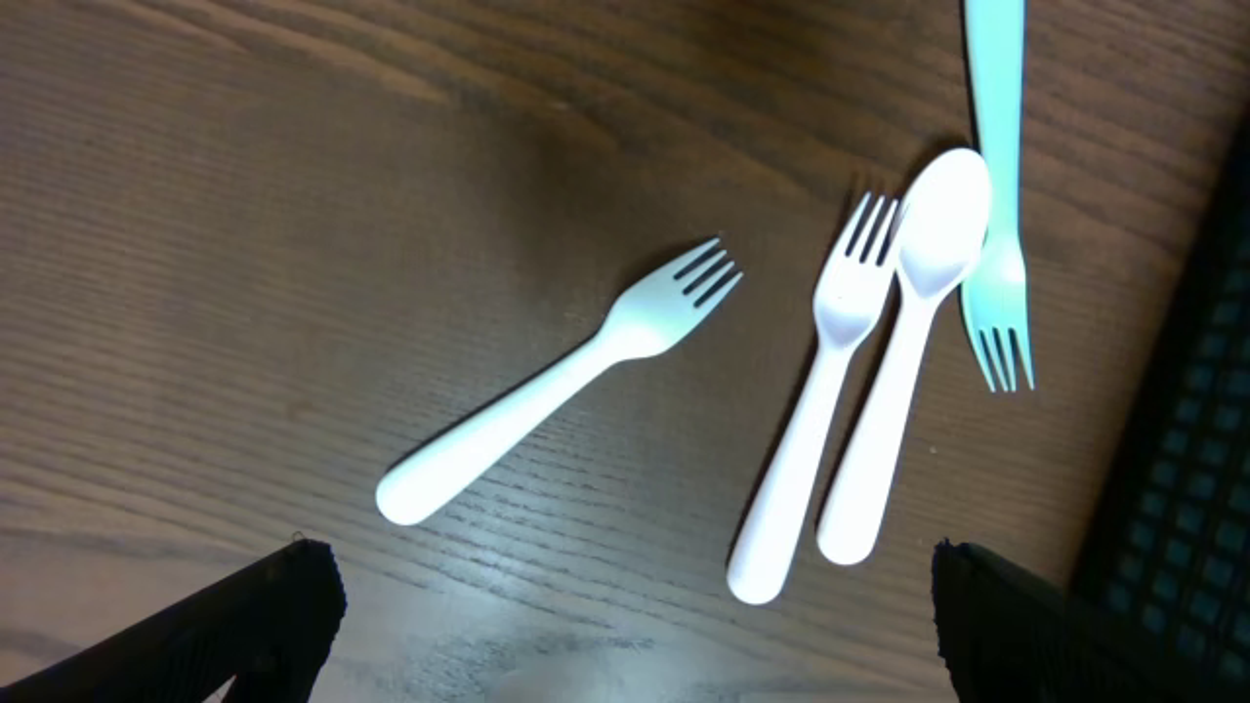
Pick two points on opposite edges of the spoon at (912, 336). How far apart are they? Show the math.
Physical size ≈ 16.0 cm
Opposite edges: (854, 563), (961, 149)
Apparent size = sqrt((961 - 854)^2 + (563 - 149)^2) = 428 px
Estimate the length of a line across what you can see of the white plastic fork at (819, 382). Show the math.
Physical size ≈ 16.2 cm
Opposite edges: (741, 600), (884, 202)
Apparent size = sqrt((884 - 741)^2 + (600 - 202)^2) = 423 px
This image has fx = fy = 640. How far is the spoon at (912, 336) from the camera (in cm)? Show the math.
Distance = focal length * physical size / apparent size = 640 * 16.0 / 428 = 23.9 cm
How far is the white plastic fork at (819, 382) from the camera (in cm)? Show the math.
Distance = focal length * physical size / apparent size = 640 * 16.2 / 423 = 24.5 cm
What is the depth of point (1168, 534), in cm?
22.4
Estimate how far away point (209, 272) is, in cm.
22.7
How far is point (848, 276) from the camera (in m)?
0.237
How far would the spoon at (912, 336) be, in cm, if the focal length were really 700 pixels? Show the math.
Distance = focal length * physical size / apparent size = 700 * 16.0 / 428 = 26.2 cm
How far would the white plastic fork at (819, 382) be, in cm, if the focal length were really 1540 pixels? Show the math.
Distance = focal length * physical size / apparent size = 1540 * 16.2 / 423 = 59.0 cm
